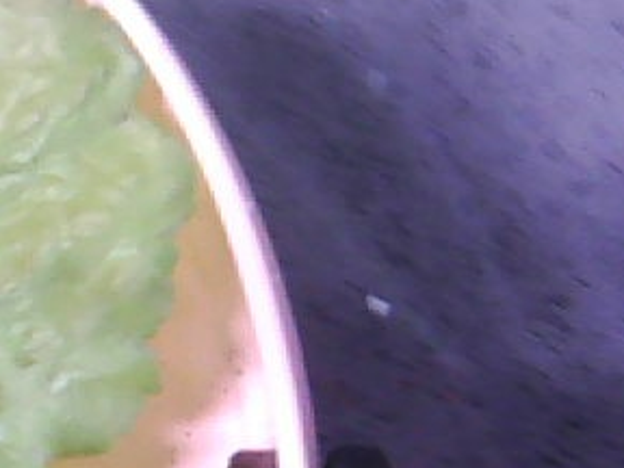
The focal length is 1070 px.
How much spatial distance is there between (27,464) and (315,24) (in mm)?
117

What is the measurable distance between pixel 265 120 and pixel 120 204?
9.1 centimetres

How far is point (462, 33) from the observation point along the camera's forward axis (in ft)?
0.685

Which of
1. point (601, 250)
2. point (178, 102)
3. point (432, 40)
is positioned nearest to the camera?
point (178, 102)

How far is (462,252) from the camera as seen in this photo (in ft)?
0.653

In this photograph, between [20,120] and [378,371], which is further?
[378,371]

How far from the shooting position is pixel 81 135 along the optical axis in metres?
0.142

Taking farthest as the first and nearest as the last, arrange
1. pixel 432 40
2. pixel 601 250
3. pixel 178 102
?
pixel 432 40
pixel 601 250
pixel 178 102

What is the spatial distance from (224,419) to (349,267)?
8.1cm

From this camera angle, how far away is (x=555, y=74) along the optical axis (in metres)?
0.200

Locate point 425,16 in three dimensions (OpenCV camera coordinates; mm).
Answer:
(22, -43, 213)

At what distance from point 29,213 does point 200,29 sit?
0.340ft

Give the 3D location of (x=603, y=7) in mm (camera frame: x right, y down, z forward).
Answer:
(53, -41, 199)

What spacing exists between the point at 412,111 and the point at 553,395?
6.1 centimetres

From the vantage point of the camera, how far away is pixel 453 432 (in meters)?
0.202

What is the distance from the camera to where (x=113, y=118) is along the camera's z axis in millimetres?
139

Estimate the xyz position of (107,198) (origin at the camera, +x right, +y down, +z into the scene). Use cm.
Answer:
(-2.7, -0.5, 14.3)

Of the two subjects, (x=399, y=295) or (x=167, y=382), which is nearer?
(x=167, y=382)

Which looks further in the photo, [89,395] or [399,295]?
[399,295]

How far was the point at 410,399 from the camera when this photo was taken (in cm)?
20.8

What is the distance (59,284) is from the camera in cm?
14.3

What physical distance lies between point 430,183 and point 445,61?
0.024m

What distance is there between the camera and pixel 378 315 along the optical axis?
0.214 m
